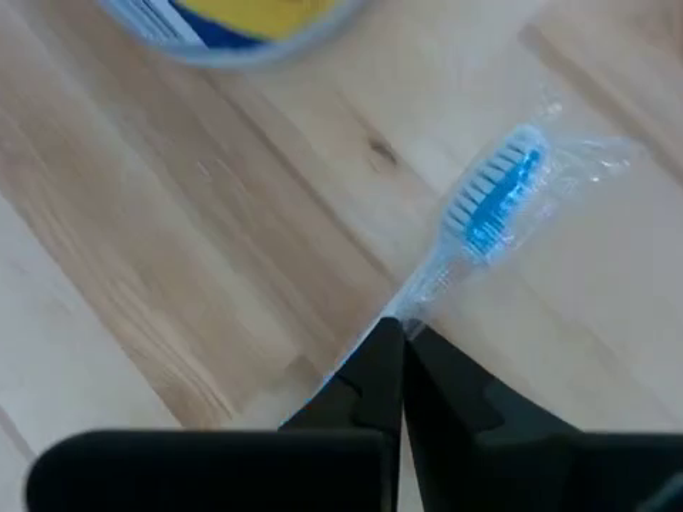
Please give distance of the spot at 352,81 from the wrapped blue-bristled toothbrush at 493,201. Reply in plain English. Just about 5.6 cm.
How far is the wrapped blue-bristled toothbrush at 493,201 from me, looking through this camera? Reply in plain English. That's 13.2 cm.
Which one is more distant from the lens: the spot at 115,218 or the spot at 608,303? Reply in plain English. The spot at 115,218 is deeper.
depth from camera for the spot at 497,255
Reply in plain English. The camera is 13.1 cm from the spot at 497,255.
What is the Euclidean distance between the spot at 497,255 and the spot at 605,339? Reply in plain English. 3.7 cm
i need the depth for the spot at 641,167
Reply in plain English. That's 12.7 cm.
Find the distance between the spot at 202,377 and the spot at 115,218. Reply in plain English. It's about 5.8 cm.
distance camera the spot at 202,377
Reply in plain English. Roughly 14.2 cm from the viewpoint.
